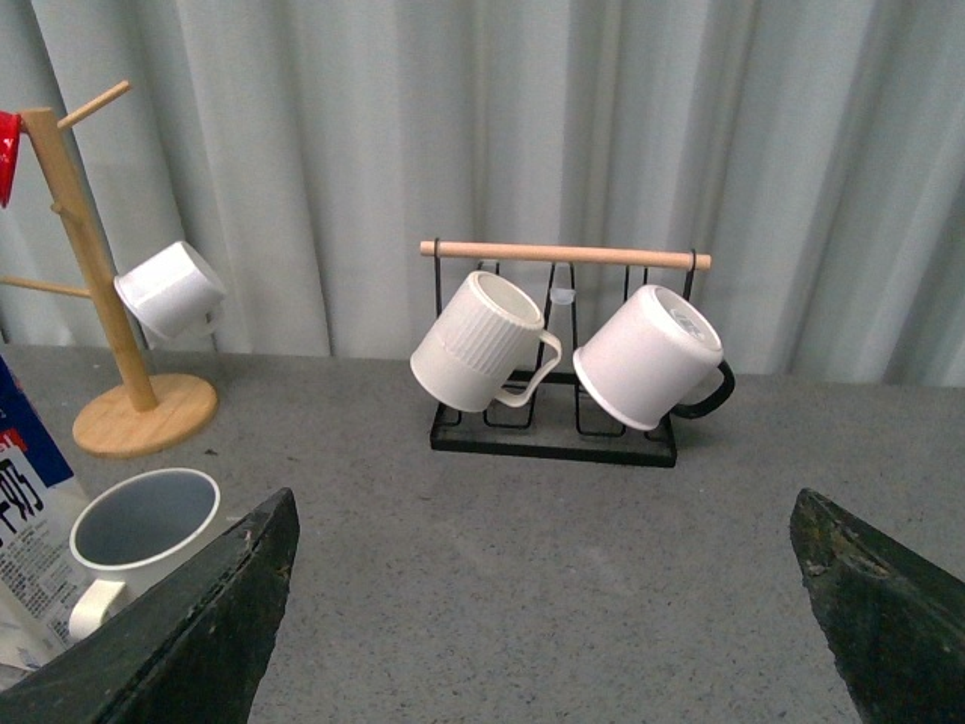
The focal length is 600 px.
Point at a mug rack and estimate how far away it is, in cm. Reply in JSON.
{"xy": [570, 429], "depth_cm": 58.3}
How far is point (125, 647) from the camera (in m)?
0.064
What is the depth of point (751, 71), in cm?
56.5
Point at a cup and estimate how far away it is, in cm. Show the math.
Pixel: (487, 331)
Edge pixels: (451, 407), (528, 297)
Apparent span = √((528 − 451)² + (407 − 297)²) = 134 px
Physical span ≈ 11.4 cm
Depth = focal length × physical span ÷ apparent span = 600 × 11.4 ÷ 134 = 51.0 cm
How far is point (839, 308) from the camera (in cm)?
67.2
